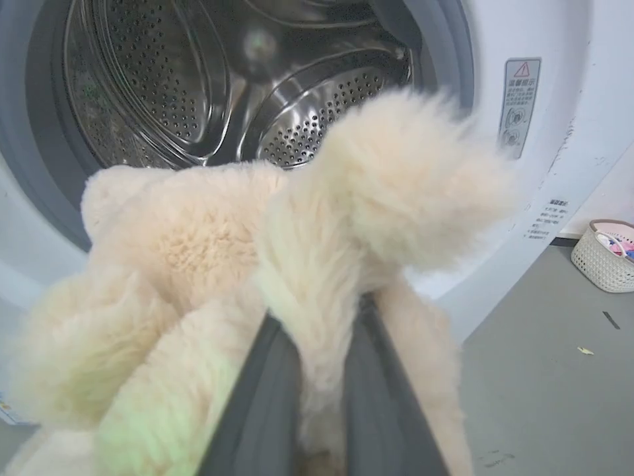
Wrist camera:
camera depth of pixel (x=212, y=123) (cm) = 59.9
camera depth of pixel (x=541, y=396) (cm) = 69.8
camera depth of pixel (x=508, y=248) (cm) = 31.3
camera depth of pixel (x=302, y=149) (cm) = 64.9
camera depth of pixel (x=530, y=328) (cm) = 84.7
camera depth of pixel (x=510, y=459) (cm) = 58.7
